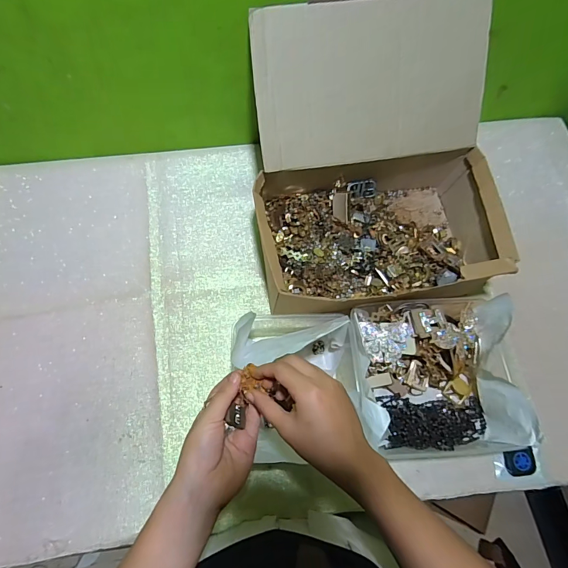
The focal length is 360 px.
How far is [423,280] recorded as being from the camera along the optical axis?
562 mm

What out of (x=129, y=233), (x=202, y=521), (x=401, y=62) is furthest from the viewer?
(x=129, y=233)

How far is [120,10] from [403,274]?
0.501 meters

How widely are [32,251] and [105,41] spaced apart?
1.038ft

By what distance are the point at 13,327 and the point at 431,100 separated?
68.3 cm

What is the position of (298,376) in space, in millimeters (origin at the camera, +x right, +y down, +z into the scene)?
(12, 82, 312)

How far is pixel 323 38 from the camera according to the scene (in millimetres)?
488

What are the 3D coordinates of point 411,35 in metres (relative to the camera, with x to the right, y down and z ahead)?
(0.163, -0.321, 0.497)

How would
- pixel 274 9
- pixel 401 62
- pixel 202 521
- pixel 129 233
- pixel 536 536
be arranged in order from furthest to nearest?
pixel 536 536 > pixel 129 233 > pixel 401 62 > pixel 274 9 > pixel 202 521

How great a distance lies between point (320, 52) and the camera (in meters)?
0.493

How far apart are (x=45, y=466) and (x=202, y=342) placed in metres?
0.263

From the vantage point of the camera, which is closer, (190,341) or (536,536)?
(190,341)

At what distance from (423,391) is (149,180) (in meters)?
0.551

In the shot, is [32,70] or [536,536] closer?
[32,70]

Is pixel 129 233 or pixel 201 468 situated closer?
pixel 201 468

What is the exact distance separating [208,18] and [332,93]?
7.25 inches

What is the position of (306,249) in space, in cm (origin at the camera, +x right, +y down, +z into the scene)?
(3.2, -5.1, 55.7)

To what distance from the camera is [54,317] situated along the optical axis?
50.0 cm

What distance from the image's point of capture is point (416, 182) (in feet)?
2.103

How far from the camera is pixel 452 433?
1.543 feet

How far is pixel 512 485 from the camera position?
48.2 centimetres

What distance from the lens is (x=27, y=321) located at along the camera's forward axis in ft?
1.625

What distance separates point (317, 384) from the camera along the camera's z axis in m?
0.307
